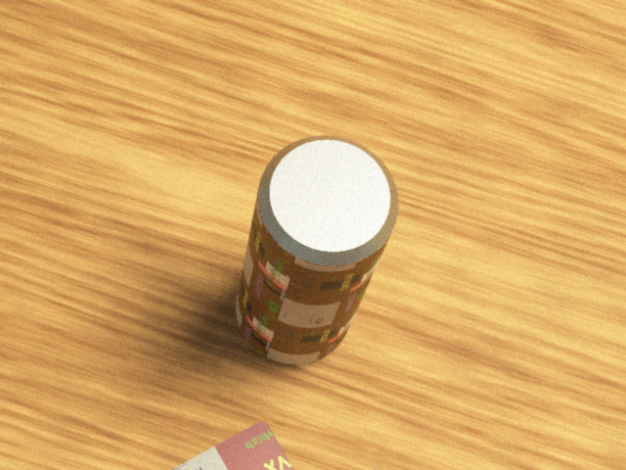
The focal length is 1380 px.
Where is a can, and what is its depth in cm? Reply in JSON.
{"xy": [313, 247], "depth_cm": 50.2}
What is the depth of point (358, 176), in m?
0.515
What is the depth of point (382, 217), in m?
0.510
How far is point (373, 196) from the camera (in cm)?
51.3
